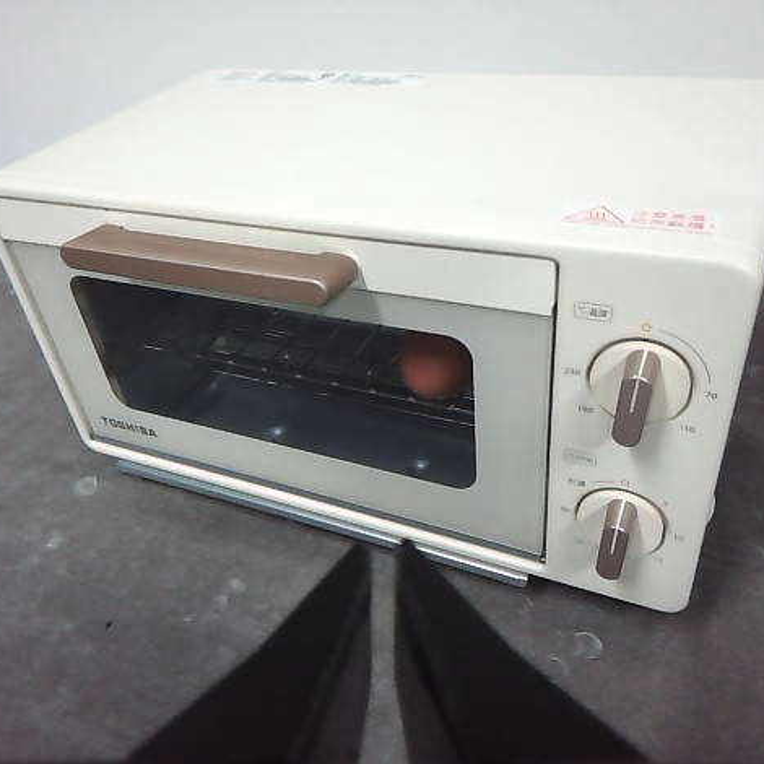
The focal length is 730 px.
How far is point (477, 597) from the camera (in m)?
0.38
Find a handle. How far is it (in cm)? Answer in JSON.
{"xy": [273, 275], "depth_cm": 28.5}
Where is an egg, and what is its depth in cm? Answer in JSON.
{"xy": [436, 361], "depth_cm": 33.3}
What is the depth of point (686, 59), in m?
0.59
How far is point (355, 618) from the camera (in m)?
0.09
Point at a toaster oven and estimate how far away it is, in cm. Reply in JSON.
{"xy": [439, 312], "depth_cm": 29.4}
